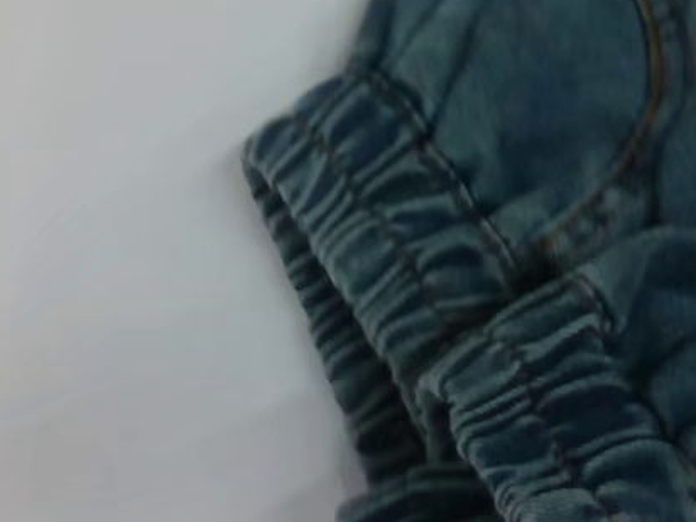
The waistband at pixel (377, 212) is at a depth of 26.5 centimeters.
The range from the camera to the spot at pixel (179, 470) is 27.6 centimeters.
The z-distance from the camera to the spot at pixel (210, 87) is 29.3 centimeters.
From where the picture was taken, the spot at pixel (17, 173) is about 29.9 centimeters away.
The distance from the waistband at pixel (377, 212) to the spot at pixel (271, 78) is 5.5 centimeters.
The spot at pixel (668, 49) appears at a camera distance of 26.5 centimeters.
